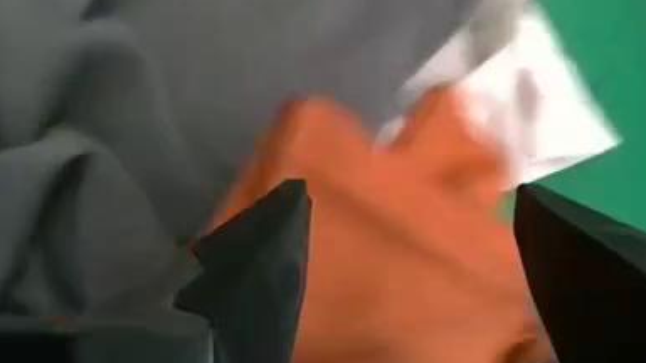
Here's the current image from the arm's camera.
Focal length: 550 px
Input: From the fingertips, how far forward (along the gripper axis) is the orange towel @ (379, 224)?
Output: 5.0 centimetres
Input: In the wrist camera image, what side-to-side and up-down translation aligns the tool tip with the orange towel @ (379, 224)?
Output: 0.7 centimetres to the left, 3.7 centimetres down
